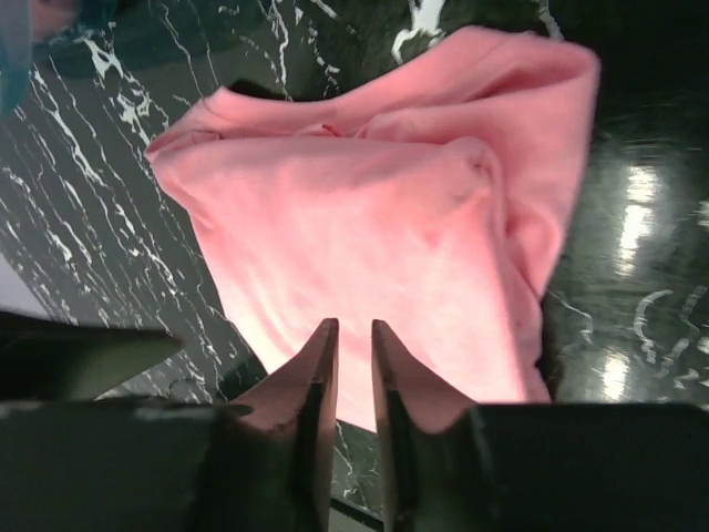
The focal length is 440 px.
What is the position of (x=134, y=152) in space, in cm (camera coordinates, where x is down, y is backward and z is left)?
(-8.5, -31.0, 16.1)

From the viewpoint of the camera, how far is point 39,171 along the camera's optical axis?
410mm

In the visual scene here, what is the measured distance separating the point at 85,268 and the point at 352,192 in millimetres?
453

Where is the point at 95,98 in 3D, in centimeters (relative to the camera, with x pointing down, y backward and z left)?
(-11.9, -29.6, 18.2)

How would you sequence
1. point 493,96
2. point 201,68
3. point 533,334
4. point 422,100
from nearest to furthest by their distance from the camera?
1. point 493,96
2. point 422,100
3. point 533,334
4. point 201,68

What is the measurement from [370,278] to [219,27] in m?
0.14

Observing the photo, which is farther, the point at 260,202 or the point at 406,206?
the point at 260,202

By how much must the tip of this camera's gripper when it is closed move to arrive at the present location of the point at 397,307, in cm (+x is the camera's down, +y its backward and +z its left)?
(-0.2, -5.3, -2.0)

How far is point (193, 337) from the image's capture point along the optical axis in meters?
0.44

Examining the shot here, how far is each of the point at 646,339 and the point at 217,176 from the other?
0.703ft

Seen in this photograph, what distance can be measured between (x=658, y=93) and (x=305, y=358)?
138 mm

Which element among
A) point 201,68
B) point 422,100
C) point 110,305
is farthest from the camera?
point 110,305

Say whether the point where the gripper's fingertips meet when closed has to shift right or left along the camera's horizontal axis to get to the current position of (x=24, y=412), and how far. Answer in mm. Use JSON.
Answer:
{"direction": "left", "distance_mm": 25}

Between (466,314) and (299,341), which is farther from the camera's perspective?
(299,341)

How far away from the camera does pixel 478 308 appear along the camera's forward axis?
17.8 centimetres

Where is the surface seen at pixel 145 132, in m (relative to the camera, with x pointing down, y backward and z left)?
(-0.093, -0.289, 0.143)

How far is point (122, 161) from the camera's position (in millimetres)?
324

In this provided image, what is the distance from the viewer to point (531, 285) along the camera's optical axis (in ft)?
0.60

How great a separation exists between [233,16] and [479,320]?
0.18 metres

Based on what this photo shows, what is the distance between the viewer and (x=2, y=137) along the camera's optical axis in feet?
1.34

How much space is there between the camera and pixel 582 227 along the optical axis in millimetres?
174

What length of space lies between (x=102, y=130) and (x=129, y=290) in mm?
203

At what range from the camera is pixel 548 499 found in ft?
0.10

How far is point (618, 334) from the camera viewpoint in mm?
193

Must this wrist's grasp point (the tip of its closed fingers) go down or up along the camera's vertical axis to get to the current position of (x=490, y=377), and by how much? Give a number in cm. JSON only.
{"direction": "down", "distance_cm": 2.9}

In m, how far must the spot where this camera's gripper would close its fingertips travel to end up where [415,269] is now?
0.05

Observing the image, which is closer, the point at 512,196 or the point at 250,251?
the point at 512,196
